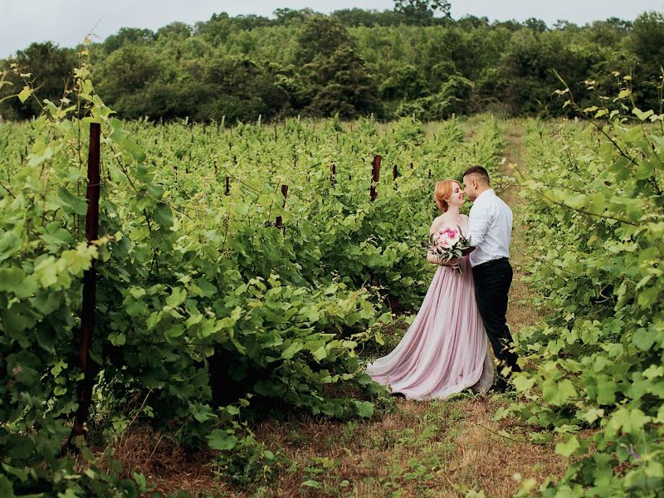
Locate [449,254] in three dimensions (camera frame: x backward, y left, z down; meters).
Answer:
(-6.16, -0.96, 0.04)

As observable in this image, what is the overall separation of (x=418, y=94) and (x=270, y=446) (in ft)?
169

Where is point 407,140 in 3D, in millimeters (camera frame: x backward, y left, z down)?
(-25287, -2561, -3655)

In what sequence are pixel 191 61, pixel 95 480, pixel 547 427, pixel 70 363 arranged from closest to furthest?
pixel 95 480
pixel 70 363
pixel 547 427
pixel 191 61

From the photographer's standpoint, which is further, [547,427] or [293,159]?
[293,159]

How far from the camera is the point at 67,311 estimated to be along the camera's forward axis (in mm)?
3134

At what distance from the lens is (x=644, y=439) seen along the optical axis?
288cm

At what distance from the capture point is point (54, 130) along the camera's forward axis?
12.2 feet

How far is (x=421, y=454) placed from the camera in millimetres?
4699

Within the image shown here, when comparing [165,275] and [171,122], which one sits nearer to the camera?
[165,275]

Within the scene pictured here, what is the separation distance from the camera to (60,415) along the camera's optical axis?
4.00m

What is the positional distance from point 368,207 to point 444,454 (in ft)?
13.5

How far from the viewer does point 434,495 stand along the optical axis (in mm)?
4086

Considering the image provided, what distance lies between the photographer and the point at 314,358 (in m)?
4.76

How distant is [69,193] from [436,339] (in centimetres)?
383

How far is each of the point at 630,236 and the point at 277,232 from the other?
2408 millimetres

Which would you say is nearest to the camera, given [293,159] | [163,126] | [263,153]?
[293,159]

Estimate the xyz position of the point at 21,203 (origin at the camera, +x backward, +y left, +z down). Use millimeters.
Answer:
(-3091, 1295, -188)

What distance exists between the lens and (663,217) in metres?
3.26

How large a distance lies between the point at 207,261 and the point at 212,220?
1.20 feet

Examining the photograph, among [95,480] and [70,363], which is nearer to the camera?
[95,480]

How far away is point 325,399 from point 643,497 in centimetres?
276

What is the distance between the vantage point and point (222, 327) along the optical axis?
387 centimetres
